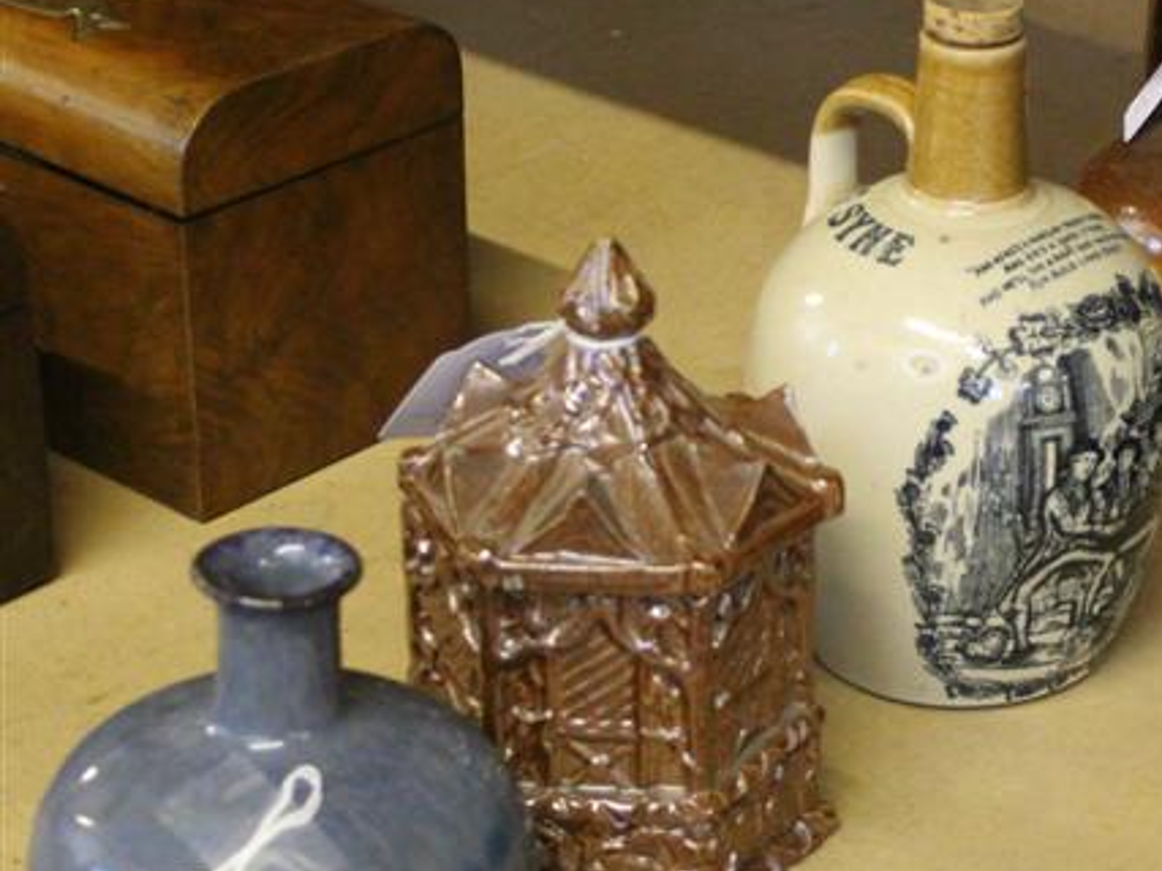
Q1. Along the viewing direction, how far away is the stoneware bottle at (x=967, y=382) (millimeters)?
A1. Somewhere near 1224 millimeters.

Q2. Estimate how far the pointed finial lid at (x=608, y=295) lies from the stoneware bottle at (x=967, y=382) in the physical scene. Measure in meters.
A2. Roughly 0.126 meters in a straight line.

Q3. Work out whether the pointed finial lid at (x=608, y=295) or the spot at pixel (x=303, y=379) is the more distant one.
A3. The spot at pixel (x=303, y=379) lies farther out.

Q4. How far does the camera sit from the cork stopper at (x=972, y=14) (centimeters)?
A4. Its depth is about 122.5 centimeters.

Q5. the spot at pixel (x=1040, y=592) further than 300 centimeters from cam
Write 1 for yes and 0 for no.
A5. 0

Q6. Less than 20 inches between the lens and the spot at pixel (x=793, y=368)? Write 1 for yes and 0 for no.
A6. 0

